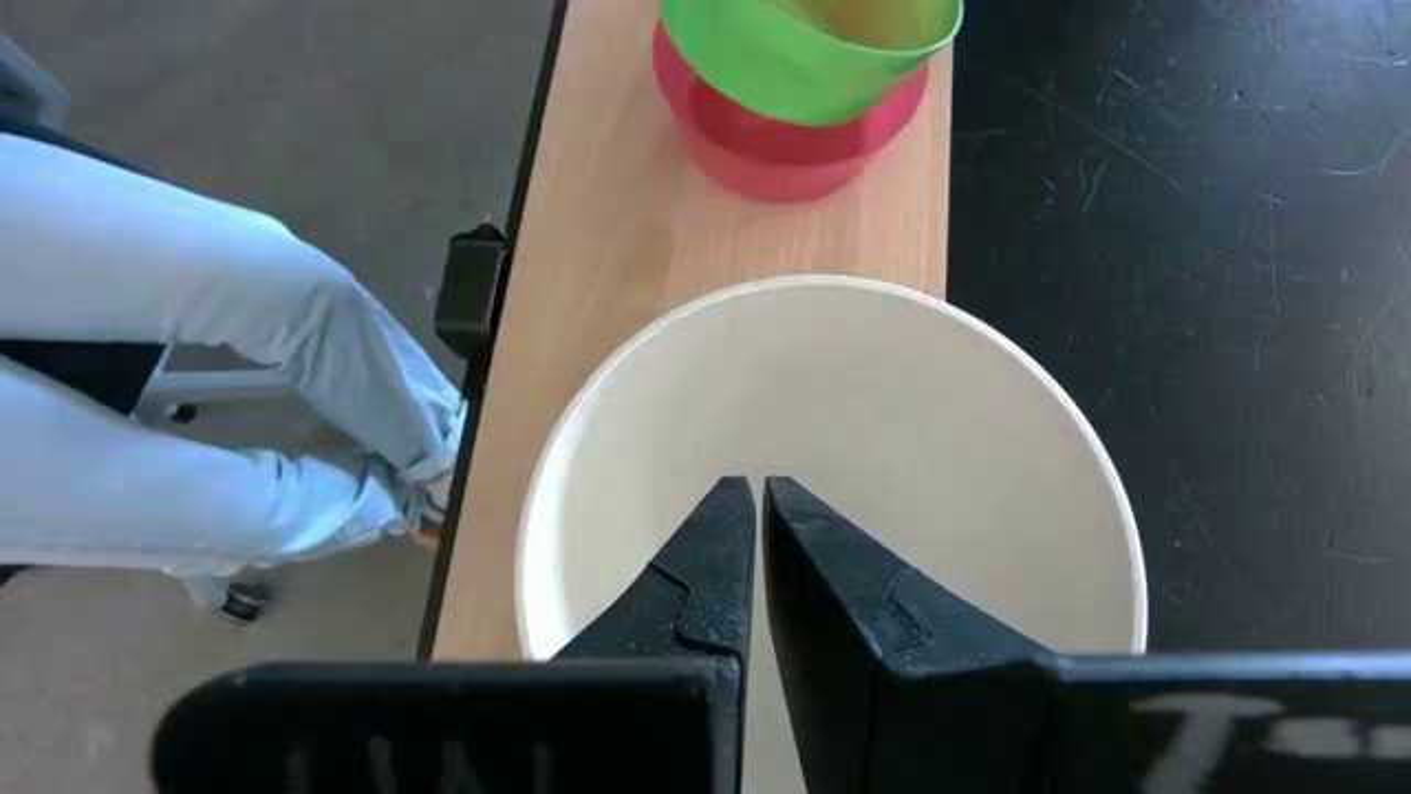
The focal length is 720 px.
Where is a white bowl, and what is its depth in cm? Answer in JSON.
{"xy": [821, 378], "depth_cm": 21.3}
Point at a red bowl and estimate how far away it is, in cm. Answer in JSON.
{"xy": [781, 162], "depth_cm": 29.5}
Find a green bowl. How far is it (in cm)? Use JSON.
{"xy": [805, 58], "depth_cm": 24.6}
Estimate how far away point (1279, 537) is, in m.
0.336
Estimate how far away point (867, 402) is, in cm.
21.4
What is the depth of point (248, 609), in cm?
102.9
